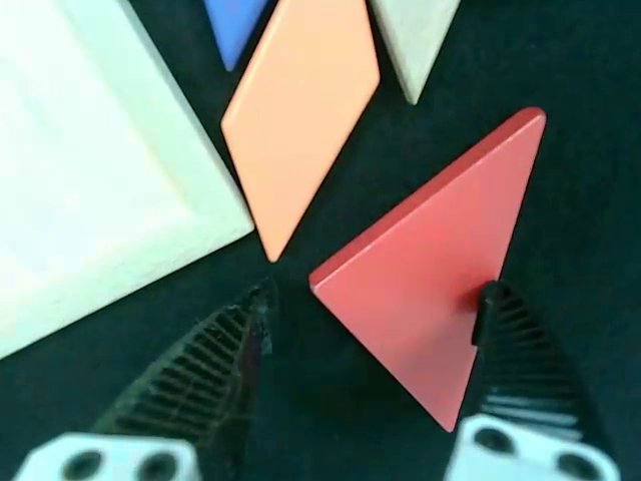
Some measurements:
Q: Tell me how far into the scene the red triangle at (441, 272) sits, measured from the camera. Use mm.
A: Approximately 125 mm.
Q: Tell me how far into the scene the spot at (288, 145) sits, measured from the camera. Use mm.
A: Approximately 103 mm.
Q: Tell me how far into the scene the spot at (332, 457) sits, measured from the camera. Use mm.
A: Approximately 149 mm.
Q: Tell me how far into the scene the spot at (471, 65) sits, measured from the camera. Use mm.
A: Approximately 107 mm.
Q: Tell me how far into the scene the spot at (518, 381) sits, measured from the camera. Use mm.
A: Approximately 88 mm.
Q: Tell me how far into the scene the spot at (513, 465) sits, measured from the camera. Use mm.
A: Approximately 69 mm.
